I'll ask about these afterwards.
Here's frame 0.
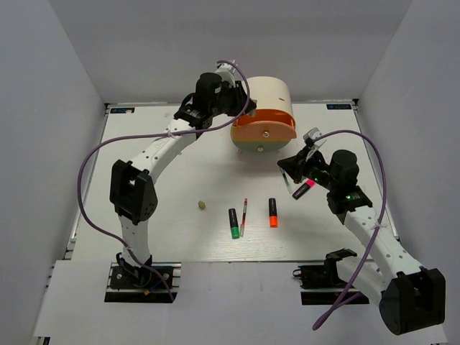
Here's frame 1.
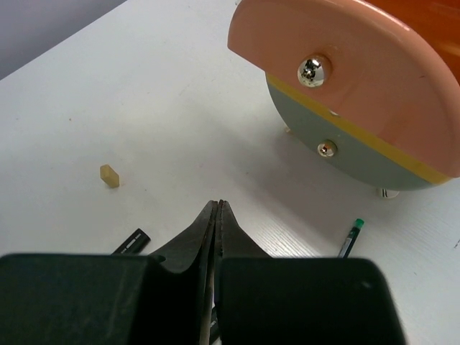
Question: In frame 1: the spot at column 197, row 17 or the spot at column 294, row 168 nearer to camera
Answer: Going with the spot at column 294, row 168.

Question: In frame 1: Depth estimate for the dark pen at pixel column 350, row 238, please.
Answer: 33.1 cm or so.

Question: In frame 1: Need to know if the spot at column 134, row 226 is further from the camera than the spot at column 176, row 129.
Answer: no

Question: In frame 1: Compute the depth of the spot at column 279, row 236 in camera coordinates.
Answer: Its depth is about 35.2 cm.

